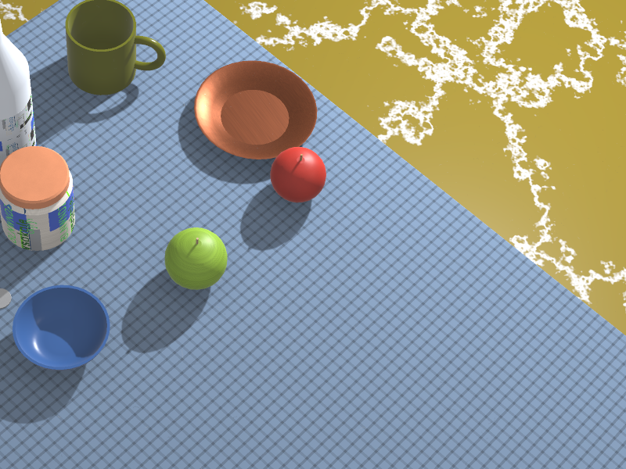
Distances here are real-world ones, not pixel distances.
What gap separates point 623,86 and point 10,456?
5.447 ft

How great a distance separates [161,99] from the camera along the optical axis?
1.73m

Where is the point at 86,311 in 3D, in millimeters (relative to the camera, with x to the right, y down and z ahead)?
(-243, 83, 1553)

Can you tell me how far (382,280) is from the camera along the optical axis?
162.7 cm

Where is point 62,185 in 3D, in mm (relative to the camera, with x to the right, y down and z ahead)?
(-265, -52, 1534)

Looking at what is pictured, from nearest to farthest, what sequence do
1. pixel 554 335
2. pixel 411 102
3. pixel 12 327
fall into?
pixel 12 327 → pixel 554 335 → pixel 411 102

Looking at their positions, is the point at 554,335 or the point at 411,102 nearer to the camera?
the point at 554,335

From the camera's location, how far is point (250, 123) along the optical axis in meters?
1.72

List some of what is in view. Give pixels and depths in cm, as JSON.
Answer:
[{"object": "jar", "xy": [36, 198], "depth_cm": 152.2}, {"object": "bowl", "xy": [61, 327], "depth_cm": 154.9}]

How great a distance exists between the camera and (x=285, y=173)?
5.341ft

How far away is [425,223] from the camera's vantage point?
167.4 centimetres

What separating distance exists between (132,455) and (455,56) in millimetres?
1473

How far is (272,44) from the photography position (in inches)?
107.66

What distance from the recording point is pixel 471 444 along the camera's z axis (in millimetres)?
1531

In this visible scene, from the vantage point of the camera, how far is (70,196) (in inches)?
61.16

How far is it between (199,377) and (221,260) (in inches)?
5.05

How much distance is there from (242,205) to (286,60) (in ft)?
3.60

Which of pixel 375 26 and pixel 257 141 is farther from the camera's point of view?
pixel 375 26
